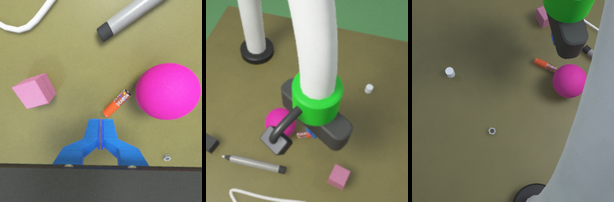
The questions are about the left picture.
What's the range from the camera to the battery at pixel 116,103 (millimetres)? 174 millimetres.
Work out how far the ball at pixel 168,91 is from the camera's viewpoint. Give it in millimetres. 112 millimetres.
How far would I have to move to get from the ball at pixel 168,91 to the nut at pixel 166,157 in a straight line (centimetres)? 19.9 centimetres.
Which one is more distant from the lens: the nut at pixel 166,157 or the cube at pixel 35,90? The nut.
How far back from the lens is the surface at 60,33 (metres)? 0.141 metres.
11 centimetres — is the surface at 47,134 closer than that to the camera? No.
